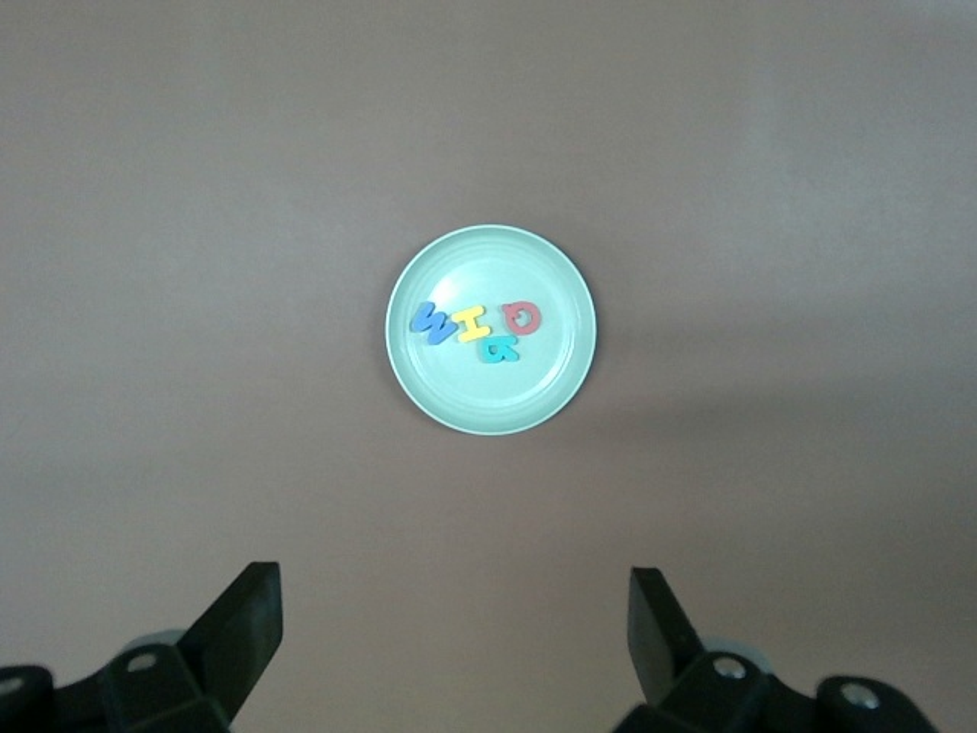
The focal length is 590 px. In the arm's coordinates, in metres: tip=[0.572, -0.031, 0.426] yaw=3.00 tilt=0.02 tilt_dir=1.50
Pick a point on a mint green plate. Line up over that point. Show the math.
Mint green plate: pixel (493, 373)
Going straight down, the gripper lands at: (482, 390)
Gap right in the image ~ 0.011 m
Gap up in the image ~ 0.017 m
Image right, in the arm's axes = (cos(yaw), sin(yaw)) = (cos(3.00), sin(3.00)) = (-0.990, 0.141)
Image up, in the arm's axes = (-sin(yaw), cos(yaw)) = (-0.141, -0.990)
Move = gap right * image right + gap up * image up = 0.011 * (-0.990, 0.141) + 0.017 * (-0.141, -0.990) = (-0.013, -0.015) m
Target = tip + move = (0.572, -0.031) + (-0.013, -0.015) = (0.559, -0.046) m
Distance to move = sqrt((-0.013)**2 + (-0.015)**2) = 0.01985 m
Already lined up (within 0.02 m)? 0.01985 < 0.02, so yes
